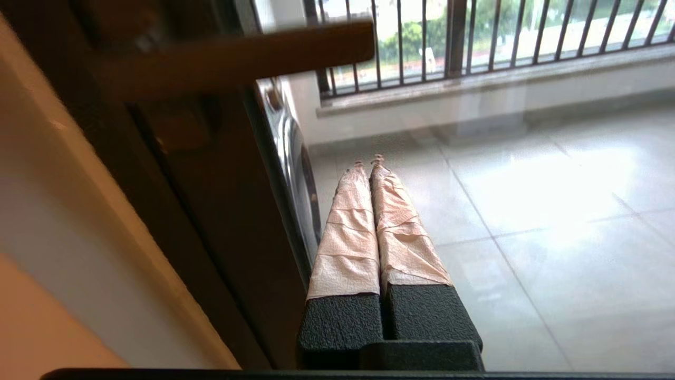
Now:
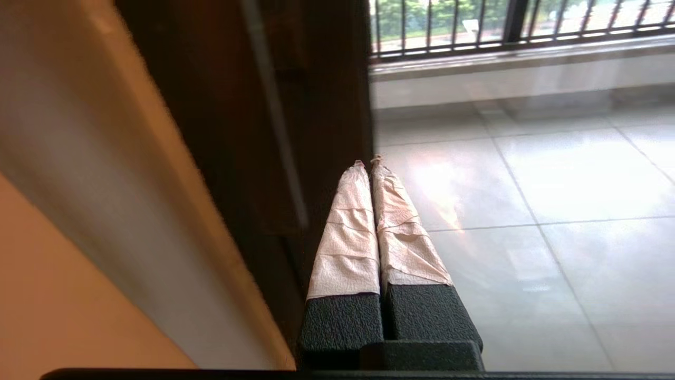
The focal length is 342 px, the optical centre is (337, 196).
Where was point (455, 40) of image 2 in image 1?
[403, 73]
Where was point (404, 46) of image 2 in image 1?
[357, 82]
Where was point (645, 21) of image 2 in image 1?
[564, 49]
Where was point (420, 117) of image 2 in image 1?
[378, 146]
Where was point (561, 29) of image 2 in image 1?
[495, 59]
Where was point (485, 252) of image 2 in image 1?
[447, 267]
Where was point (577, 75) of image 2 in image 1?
[514, 97]
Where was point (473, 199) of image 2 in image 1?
[433, 219]
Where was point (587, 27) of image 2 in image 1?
[517, 56]
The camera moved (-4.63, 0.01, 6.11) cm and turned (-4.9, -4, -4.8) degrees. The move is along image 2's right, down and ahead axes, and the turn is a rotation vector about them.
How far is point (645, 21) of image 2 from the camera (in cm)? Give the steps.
Same point in image 1: (564, 49)
Lens distortion: small
Without the rotation = (564, 49) rotated by (4.9, 4, 4.8) degrees = (625, 27)
Shift in x = 625 - 645 = -20 px
Pixels from centre = 625 - 337 = 288 px
Depth = (focal length * move right - pixels from centre * move ahead) / shift = (342 * (-4.63) - 288 * 6.11) / (-20) = (-1583.46 - 1759.68) / (-20) = -3343.14 / (-20) = 167.2 cm
